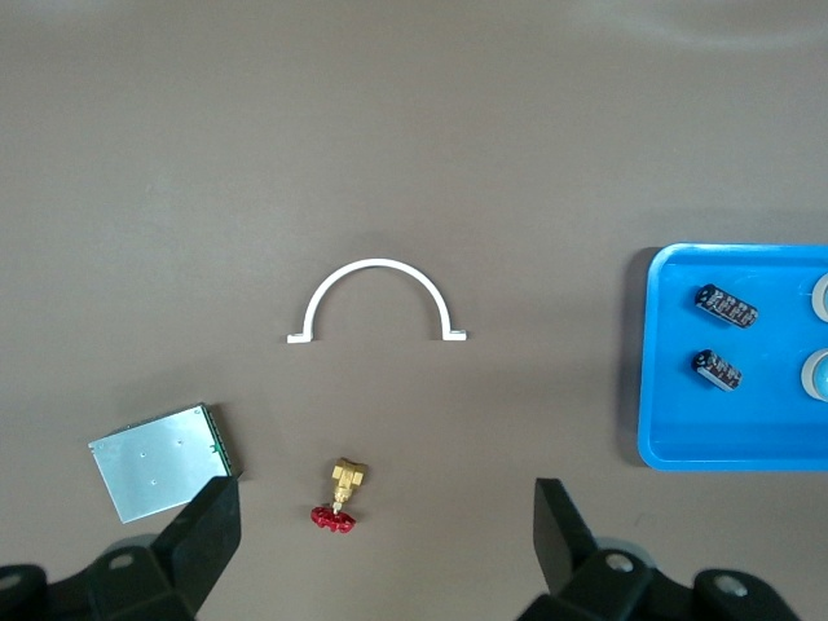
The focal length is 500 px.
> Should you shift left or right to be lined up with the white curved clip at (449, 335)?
It's right for the white curved clip at (449, 335).
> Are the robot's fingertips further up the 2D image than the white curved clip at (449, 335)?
No.
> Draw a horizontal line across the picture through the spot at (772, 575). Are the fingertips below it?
No.
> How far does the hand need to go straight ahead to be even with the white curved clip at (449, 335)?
About 15.6 in along the axis.
